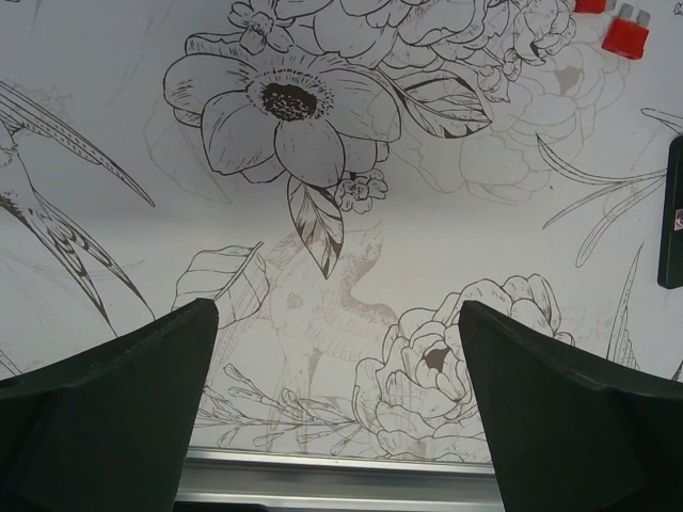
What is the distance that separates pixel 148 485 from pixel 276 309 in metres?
0.114

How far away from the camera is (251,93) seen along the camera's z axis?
17.4cm

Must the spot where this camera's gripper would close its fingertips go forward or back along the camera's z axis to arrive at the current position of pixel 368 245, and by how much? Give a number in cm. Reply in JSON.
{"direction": "forward", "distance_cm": 5.5}

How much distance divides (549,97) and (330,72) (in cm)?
10.4

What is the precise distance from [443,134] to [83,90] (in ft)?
0.500

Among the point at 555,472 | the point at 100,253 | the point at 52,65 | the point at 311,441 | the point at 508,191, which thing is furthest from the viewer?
the point at 311,441

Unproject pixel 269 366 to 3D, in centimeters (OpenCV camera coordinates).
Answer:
(-3.8, 5.7, 21.9)

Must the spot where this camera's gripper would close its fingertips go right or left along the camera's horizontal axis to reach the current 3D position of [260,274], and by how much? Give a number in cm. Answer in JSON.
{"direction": "left", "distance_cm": 3.3}

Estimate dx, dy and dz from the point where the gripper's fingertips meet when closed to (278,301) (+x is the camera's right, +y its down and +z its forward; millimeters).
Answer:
(-25, 4, 57)

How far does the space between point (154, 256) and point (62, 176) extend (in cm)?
4.9

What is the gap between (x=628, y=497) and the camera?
67 millimetres

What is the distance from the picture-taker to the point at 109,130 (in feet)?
0.559

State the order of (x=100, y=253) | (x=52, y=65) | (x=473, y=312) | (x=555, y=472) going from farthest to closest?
(x=100, y=253), (x=52, y=65), (x=473, y=312), (x=555, y=472)

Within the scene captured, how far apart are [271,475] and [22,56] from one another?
0.786 ft

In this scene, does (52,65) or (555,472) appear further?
(52,65)

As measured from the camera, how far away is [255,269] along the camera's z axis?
0.200 metres

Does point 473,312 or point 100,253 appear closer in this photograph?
point 473,312

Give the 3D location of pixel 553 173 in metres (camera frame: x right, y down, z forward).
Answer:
(0.106, -0.042, 0.208)

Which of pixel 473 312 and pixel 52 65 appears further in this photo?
pixel 52 65

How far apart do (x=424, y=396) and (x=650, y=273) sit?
14.8 centimetres

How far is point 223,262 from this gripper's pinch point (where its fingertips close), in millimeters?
70

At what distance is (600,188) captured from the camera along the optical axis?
0.704 feet

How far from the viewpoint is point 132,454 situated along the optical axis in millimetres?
91

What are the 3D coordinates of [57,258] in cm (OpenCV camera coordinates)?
(-12.6, 0.0, 18.4)

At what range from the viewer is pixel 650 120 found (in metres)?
0.206

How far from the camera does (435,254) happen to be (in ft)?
0.697

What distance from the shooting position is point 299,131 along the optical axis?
18.2 cm
